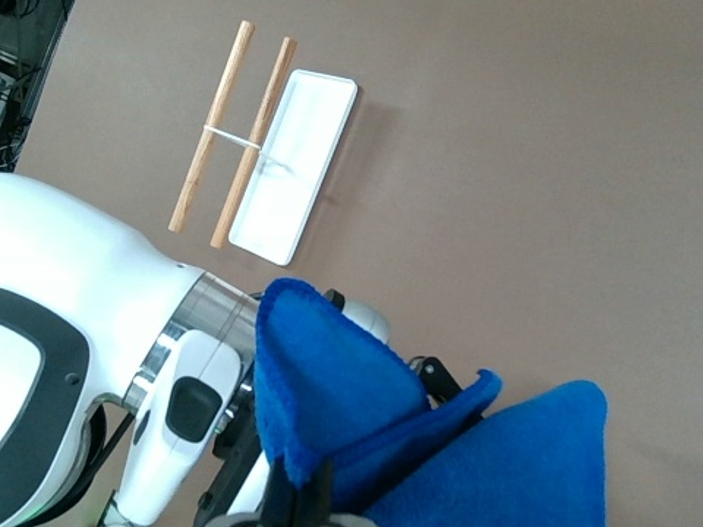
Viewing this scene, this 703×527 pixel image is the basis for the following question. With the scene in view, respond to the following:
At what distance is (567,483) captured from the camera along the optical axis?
7.78 inches

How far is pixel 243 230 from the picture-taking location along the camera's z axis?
29.52 inches

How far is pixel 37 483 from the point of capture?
27.0cm

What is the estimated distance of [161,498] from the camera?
305 millimetres

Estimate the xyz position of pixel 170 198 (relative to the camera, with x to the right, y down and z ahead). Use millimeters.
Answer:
(-269, -97, 843)

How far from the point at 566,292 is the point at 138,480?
40.4 cm

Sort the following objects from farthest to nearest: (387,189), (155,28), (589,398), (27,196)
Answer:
1. (155,28)
2. (387,189)
3. (27,196)
4. (589,398)

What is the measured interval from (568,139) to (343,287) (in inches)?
11.24

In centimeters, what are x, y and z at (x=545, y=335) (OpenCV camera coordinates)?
(18.3, 6.9, 53.5)

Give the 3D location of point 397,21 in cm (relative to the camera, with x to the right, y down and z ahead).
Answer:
(5.5, -29.1, 69.1)

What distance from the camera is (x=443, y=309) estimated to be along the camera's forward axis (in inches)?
23.32

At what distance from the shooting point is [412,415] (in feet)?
0.611

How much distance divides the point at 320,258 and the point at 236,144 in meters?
0.231

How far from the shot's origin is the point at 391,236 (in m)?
0.640

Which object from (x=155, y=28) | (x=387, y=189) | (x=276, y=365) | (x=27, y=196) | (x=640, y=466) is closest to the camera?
(x=276, y=365)

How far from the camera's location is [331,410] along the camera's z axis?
171 mm

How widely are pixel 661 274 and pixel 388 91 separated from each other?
1.182 feet

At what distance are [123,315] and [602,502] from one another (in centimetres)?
25.0

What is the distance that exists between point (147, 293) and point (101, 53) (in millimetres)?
860

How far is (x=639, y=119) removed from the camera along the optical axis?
52.9cm

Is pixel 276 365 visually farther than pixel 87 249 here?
No

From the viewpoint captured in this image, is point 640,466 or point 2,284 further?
point 640,466

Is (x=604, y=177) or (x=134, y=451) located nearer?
(x=134, y=451)
